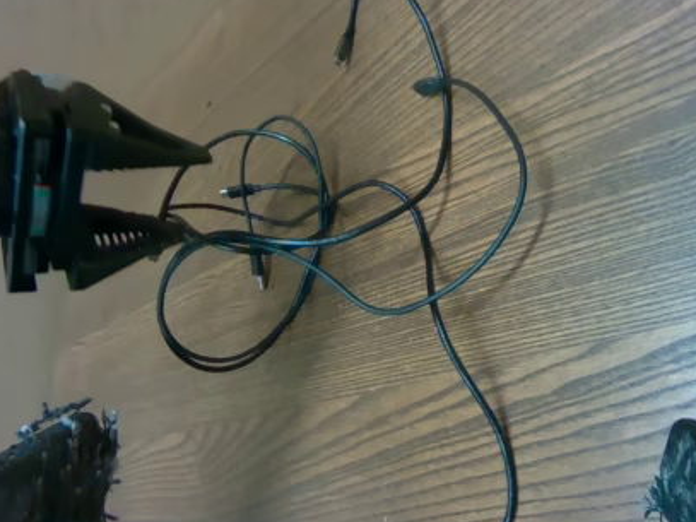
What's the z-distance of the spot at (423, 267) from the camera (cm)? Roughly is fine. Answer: about 38cm
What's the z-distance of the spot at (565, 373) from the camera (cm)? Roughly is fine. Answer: about 29cm
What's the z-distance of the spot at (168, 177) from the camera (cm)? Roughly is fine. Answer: about 75cm
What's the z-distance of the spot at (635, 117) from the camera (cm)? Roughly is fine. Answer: about 28cm
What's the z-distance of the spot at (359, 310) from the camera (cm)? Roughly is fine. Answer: about 42cm
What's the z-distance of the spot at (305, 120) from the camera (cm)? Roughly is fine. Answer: about 53cm
